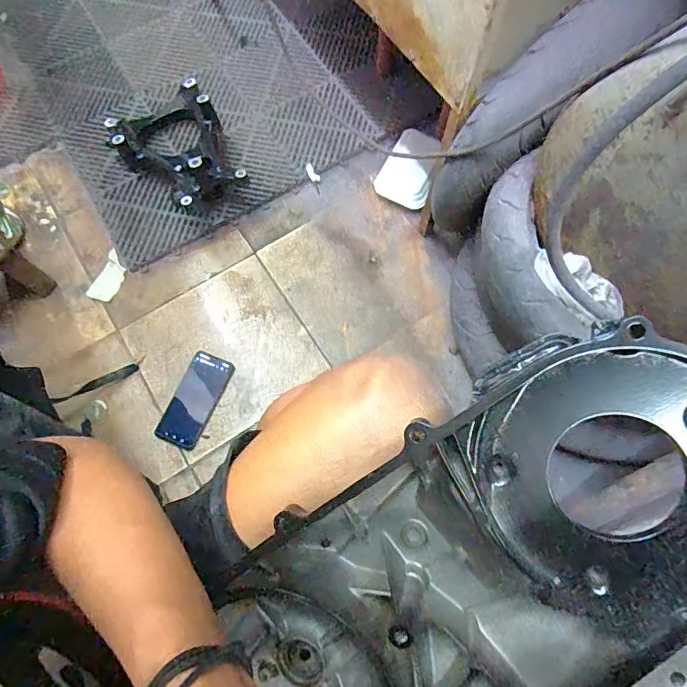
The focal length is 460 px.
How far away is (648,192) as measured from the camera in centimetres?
42.5

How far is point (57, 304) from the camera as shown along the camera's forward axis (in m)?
0.87

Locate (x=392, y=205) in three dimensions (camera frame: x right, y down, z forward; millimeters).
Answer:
(98, -279, 927)

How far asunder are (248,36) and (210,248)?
1.880 feet

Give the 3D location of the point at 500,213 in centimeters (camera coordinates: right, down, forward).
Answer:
(19.5, -16.0, 56.8)

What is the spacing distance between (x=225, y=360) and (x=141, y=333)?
6.81 inches

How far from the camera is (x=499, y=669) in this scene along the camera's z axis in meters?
0.28

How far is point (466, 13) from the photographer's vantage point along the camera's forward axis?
0.55 metres

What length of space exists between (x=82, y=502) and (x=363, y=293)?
65.9 cm

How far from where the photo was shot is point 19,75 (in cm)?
108.4

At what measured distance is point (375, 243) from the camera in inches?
35.65

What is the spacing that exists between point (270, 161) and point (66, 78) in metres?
0.57

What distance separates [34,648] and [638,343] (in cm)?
34.5

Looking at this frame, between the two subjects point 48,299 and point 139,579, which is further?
point 48,299

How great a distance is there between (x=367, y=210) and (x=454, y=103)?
324 mm

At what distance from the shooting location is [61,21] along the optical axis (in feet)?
3.66

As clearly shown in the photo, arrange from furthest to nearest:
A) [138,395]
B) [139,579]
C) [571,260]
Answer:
[138,395] → [571,260] → [139,579]

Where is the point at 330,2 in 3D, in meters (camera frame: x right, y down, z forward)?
(-0.030, -0.783, 1.052)

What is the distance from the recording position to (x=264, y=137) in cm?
98.8

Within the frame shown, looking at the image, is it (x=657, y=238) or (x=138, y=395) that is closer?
(x=657, y=238)

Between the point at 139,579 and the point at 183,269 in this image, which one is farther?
the point at 183,269

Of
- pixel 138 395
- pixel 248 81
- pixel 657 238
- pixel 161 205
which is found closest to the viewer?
pixel 657 238

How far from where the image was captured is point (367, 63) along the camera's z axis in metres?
1.02
